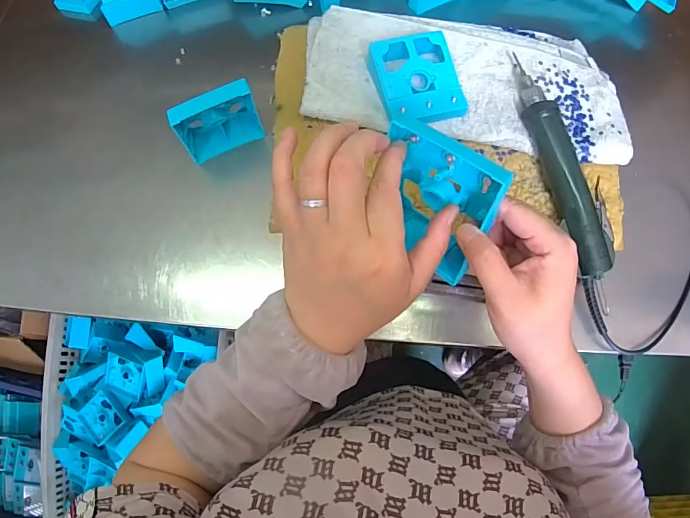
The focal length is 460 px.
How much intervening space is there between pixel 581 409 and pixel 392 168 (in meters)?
0.21

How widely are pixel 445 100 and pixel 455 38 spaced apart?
0.325 ft

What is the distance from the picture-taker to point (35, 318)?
0.83m

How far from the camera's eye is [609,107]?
452 millimetres

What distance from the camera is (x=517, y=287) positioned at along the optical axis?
26.3 centimetres

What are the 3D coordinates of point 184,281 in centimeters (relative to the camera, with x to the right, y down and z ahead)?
(-16.4, 2.1, 45.2)

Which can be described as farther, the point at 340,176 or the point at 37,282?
the point at 37,282

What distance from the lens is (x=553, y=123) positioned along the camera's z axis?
0.43 meters

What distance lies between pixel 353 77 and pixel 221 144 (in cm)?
15.6

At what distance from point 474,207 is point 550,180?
19.0 centimetres

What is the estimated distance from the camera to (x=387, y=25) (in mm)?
467

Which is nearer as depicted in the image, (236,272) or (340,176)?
(340,176)

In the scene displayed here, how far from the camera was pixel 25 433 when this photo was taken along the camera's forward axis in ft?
3.19

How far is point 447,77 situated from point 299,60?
0.16m

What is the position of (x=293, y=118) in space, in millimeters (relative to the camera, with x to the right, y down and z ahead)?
(-51, -143, 451)

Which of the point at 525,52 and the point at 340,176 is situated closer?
the point at 340,176

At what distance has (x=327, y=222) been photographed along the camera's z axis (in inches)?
10.07

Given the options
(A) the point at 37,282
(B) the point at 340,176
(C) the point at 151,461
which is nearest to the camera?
(B) the point at 340,176

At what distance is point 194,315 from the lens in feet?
1.47

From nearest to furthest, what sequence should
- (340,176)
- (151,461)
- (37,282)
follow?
(340,176) → (151,461) → (37,282)

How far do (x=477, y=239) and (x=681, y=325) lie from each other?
0.37 meters

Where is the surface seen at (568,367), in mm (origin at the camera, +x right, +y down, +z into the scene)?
(153, 71, 281)

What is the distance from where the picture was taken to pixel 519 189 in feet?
1.49
